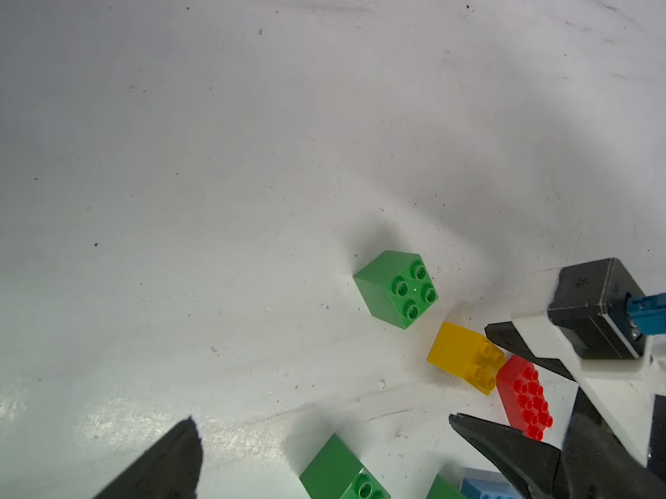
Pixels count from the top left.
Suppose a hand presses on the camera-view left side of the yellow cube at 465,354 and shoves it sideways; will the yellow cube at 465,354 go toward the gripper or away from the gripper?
away from the gripper
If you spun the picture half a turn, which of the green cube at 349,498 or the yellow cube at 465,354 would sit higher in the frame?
the green cube
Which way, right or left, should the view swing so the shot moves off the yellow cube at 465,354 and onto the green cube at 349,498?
left
